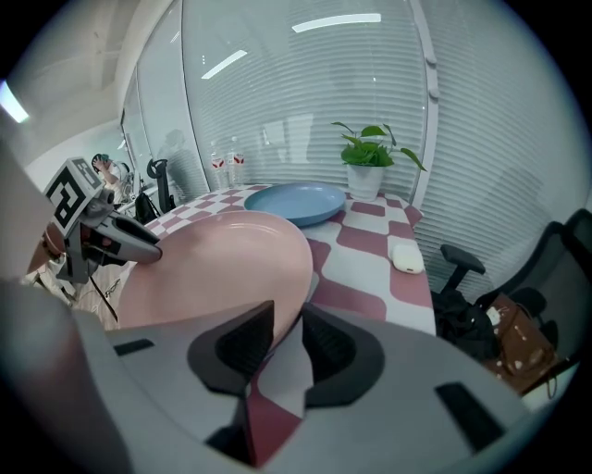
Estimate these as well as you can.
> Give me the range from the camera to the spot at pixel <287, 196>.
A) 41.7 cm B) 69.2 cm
A)
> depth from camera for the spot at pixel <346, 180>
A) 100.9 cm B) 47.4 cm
B)
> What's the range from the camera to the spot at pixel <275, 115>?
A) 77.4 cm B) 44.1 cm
B)
